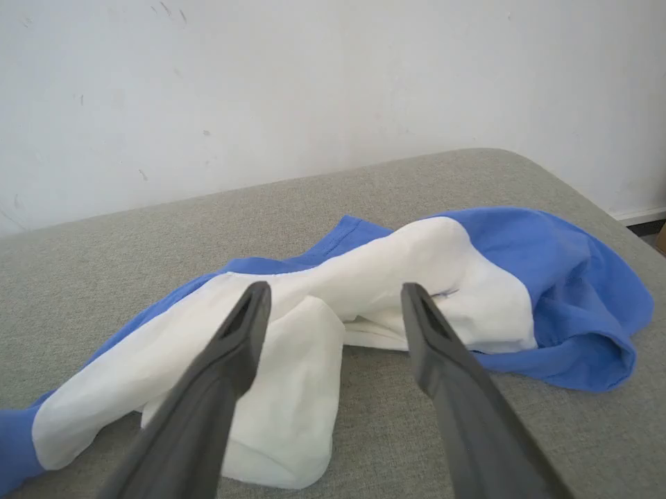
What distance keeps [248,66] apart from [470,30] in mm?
316

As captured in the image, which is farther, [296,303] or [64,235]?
[64,235]

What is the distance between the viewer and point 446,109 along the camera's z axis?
0.542 m

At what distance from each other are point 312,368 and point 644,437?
185 millimetres

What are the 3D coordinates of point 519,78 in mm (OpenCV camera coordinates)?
(289, -266, 521)

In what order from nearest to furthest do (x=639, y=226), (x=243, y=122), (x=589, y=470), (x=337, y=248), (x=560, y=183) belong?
(x=589, y=470) → (x=337, y=248) → (x=560, y=183) → (x=243, y=122) → (x=639, y=226)

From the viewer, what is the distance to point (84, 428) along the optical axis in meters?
0.171

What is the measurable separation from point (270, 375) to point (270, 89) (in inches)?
17.39

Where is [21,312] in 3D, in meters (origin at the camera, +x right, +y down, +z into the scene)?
(-0.278, 0.057, 0.298)

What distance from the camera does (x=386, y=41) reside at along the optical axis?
18.49 inches

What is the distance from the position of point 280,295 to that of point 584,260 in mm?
203

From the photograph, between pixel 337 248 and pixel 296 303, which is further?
pixel 337 248

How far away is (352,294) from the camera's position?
198mm

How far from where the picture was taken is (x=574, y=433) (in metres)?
0.184

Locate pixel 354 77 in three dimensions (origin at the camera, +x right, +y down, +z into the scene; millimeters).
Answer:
(30, -251, 497)

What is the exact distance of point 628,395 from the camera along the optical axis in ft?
0.642

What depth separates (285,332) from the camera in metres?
0.174

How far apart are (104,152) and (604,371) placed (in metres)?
0.653

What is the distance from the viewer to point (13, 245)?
1.360ft

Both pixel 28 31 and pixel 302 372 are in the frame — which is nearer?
pixel 302 372

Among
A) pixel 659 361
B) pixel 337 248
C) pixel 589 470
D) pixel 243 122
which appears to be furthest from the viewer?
pixel 243 122

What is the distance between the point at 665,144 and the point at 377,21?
618 millimetres

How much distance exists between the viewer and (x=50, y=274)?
1.115ft
